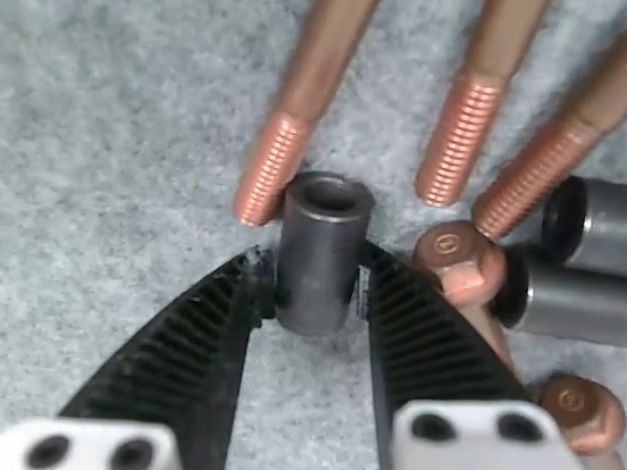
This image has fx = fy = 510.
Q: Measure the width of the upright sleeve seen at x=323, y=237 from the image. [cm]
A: 2.0
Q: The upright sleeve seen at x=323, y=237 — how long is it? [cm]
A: 4.1
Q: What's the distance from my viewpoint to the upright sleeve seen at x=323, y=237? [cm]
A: 11.8
